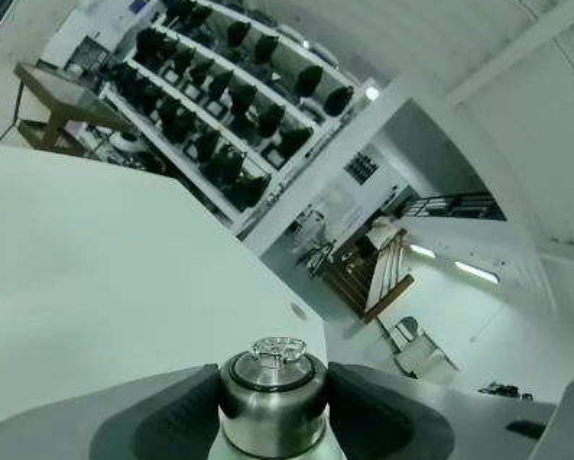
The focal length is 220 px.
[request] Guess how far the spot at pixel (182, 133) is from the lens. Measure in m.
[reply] I'd estimate 1.584 m.
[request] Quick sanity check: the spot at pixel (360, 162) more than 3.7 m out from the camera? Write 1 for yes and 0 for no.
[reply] 1
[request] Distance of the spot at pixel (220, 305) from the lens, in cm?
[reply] The depth is 30.9 cm.
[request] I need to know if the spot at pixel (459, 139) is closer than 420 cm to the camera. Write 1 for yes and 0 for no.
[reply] 1
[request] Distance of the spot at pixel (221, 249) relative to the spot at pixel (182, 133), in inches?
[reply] Looks like 60.4 in.
